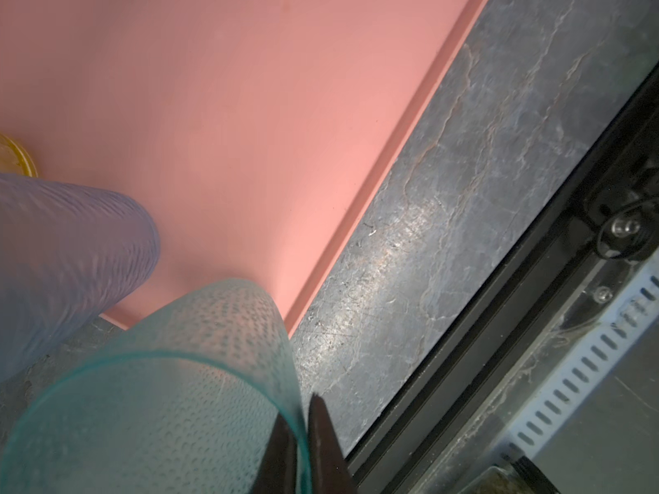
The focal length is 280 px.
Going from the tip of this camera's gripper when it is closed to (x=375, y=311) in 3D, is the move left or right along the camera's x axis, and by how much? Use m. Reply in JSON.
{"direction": "right", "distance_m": 0.044}

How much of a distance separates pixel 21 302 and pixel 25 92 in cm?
16.7

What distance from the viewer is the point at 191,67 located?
0.17 meters

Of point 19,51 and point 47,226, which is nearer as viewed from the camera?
point 47,226

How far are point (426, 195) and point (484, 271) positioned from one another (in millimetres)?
73

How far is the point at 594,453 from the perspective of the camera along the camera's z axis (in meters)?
0.26

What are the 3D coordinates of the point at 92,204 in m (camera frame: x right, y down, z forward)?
(-0.118, -0.020, 0.127)

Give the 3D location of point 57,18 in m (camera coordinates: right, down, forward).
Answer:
(-0.168, -0.132, 0.157)

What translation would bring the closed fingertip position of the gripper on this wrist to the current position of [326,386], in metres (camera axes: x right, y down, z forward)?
(0.006, 0.052, 0.127)

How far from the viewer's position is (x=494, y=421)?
0.24 meters

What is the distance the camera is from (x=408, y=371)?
227 mm

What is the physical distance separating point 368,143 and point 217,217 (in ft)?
0.38

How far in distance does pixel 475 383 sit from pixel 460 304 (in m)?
0.07

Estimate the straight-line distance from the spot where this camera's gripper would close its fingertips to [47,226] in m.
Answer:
0.11

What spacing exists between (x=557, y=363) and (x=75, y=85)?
1.299 ft

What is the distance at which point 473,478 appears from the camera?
9.58 inches

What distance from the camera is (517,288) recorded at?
22.7cm

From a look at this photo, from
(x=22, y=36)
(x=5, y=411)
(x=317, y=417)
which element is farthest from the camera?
(x=5, y=411)

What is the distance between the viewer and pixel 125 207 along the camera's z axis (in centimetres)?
15.5

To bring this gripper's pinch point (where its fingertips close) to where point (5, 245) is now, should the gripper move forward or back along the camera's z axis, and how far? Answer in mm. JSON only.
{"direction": "back", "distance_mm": 18}

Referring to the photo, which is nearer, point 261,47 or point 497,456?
point 261,47

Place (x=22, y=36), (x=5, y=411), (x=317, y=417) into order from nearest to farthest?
(x=317, y=417) < (x=22, y=36) < (x=5, y=411)

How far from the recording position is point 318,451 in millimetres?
67

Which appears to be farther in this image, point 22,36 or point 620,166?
point 620,166

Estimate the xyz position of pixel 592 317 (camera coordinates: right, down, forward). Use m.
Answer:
(0.203, 0.052, 0.235)

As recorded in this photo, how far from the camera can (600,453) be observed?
0.26 metres

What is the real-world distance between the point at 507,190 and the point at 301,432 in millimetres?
215
